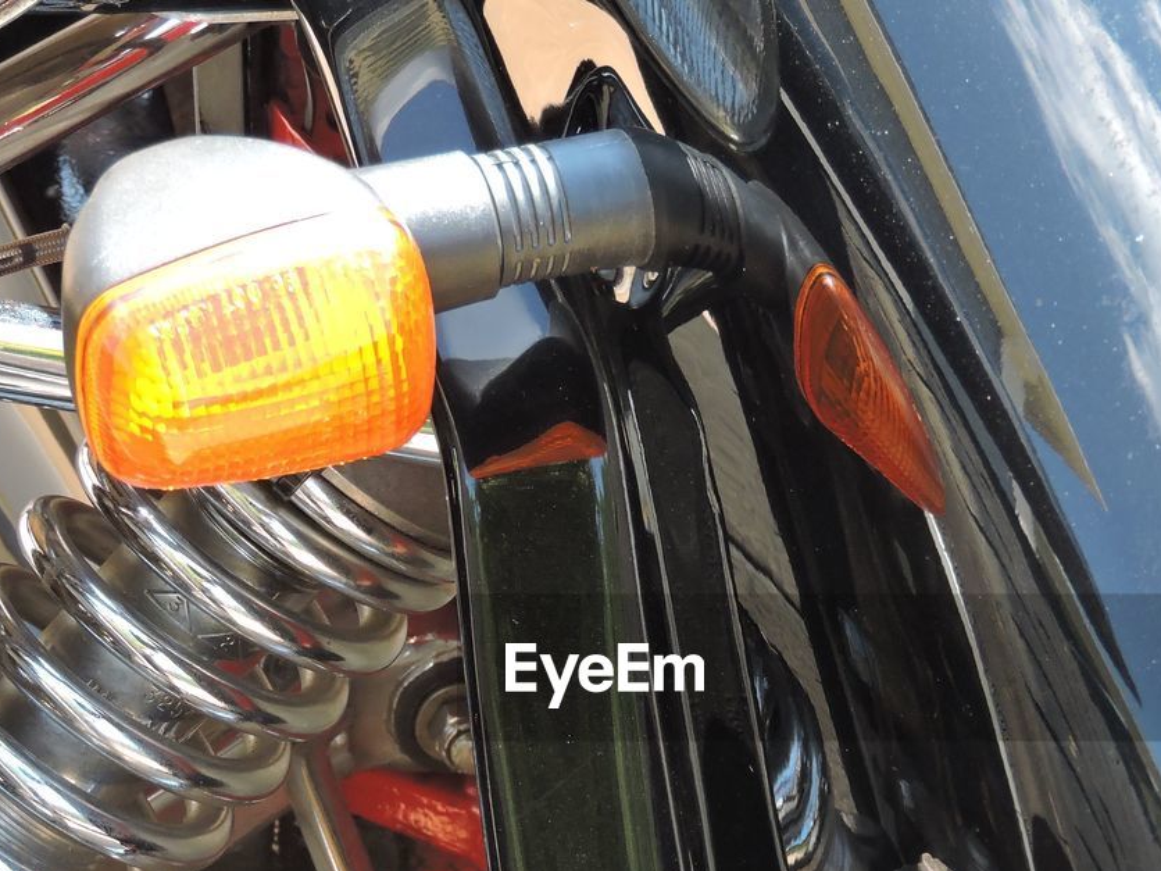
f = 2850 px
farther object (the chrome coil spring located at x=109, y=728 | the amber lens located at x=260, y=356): chrome coil spring
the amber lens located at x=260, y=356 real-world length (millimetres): 70
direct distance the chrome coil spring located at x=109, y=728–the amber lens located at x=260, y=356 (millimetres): 206
